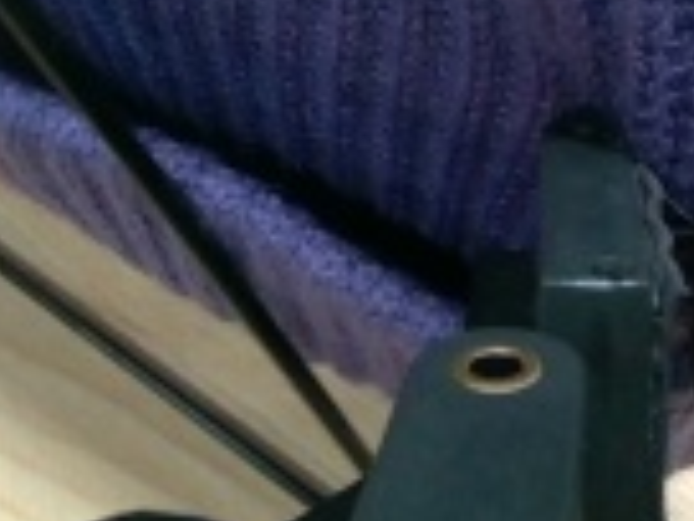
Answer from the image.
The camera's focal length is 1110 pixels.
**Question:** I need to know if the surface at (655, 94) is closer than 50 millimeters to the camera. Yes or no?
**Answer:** No

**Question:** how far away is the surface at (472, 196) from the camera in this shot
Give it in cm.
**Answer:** The surface at (472, 196) sits about 14.2 centimeters away.

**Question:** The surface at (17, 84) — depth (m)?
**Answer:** I'd estimate 0.161 meters.

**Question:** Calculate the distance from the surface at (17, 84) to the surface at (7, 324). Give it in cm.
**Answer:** Estimated: 8.1 centimeters.

